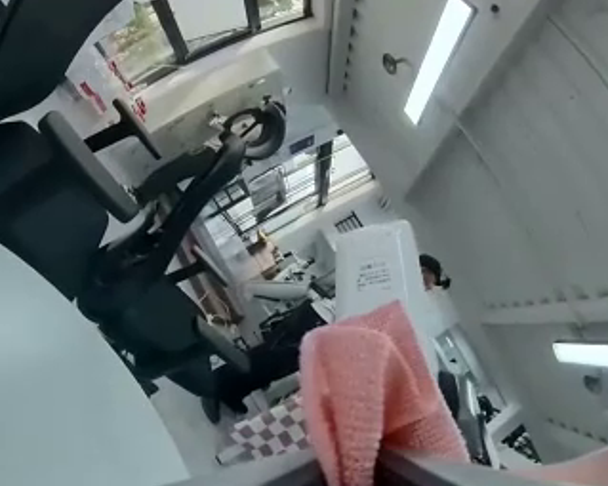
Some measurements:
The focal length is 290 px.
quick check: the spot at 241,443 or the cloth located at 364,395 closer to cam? the cloth located at 364,395
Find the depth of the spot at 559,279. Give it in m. roughly 1.79 metres
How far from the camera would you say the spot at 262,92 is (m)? roughly 3.01 metres
